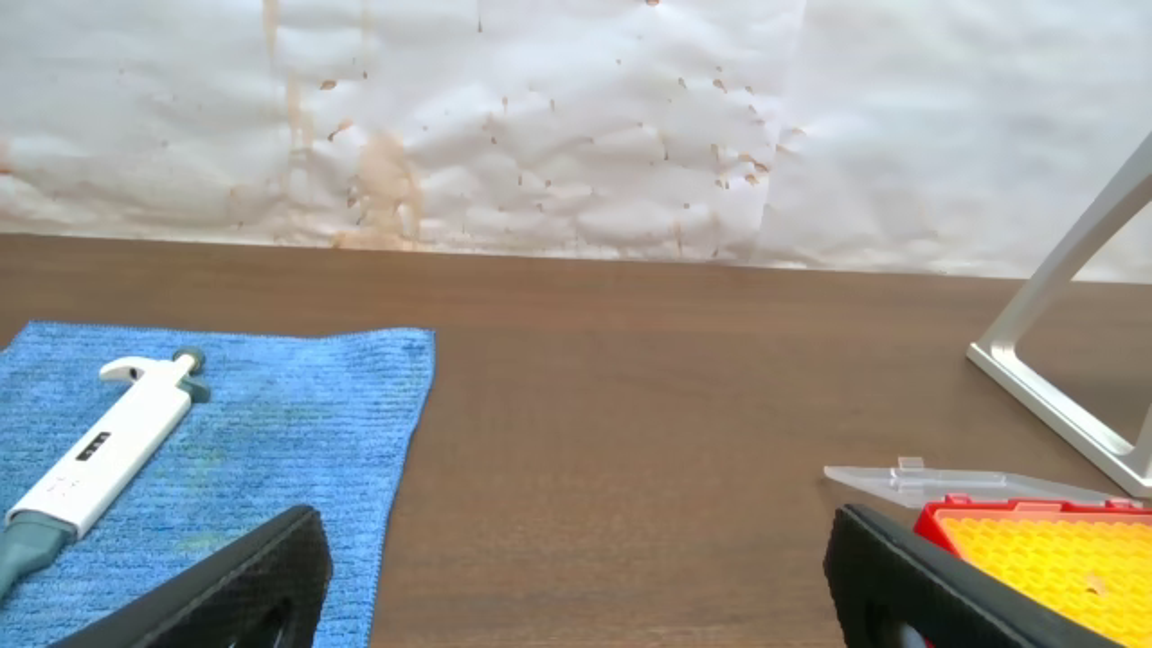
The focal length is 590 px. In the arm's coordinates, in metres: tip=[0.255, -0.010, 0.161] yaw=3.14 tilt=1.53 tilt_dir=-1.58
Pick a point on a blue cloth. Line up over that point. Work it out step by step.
Blue cloth: at (297, 434)
Going straight down, the gripper lands: below the image
Offset right in the image: about -0.160 m
Offset up in the image: about 0.199 m
Image right, in the arm's axes = (cos(yaw), sin(yaw)) = (cos(3.14), sin(3.14)) = (-1.000, 0.002)
Image up, in the arm's axes = (-sin(yaw), cos(yaw)) = (-0.002, -1.000)
Move = offset right * image right + offset up * image up = -0.160 * (-1.000, 0.002) + 0.199 * (-0.002, -1.000) = (0.160, -0.199) m
Goal = tip + move = (0.255, -0.010) + (0.160, -0.199) = (0.415, -0.209) m
Distance to move = sqrt(0.160^2 + (-0.199)^2) = 0.255 m
Lined up before the move (within 0.02 m)? 0.255 >= 0.02, so no
